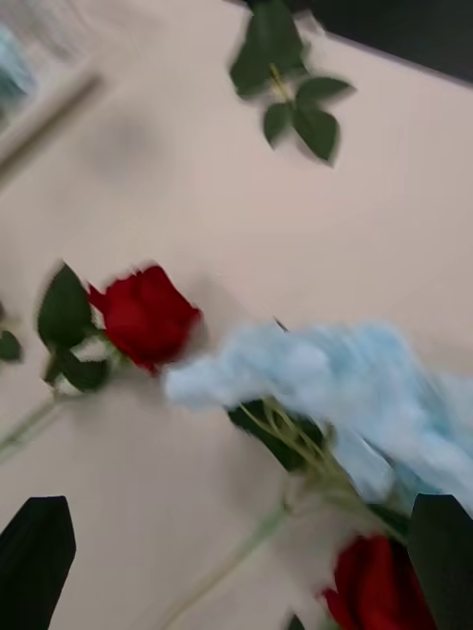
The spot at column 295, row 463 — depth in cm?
21.8 centimeters
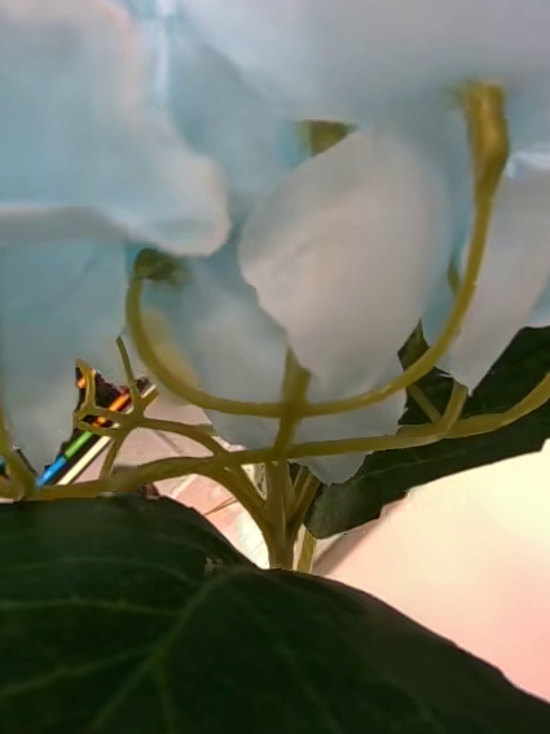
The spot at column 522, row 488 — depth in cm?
49.3 centimeters
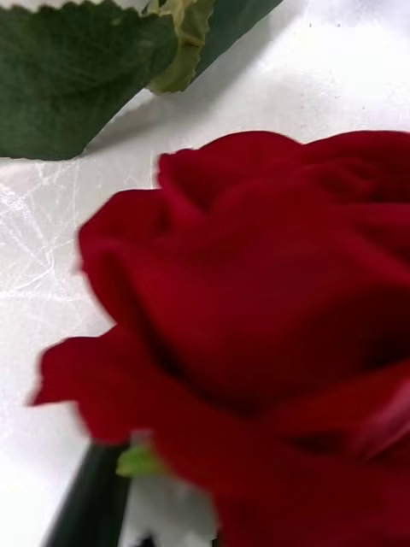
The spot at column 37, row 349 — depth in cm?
9.5 centimeters
